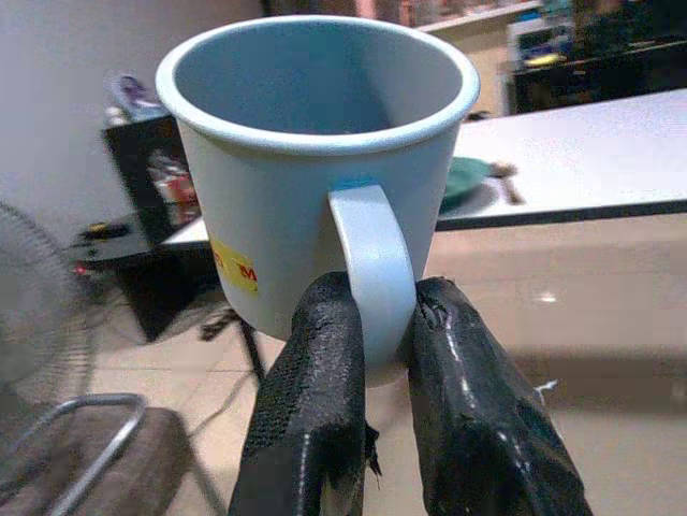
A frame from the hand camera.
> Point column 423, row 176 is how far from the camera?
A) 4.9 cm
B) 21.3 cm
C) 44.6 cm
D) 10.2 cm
D)
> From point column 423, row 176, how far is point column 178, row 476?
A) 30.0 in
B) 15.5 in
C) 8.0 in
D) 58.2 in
A)
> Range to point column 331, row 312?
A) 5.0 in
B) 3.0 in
B)
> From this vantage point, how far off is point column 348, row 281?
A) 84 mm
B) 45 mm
A)
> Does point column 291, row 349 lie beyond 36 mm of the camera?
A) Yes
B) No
A)
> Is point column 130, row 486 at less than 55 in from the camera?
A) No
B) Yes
B)
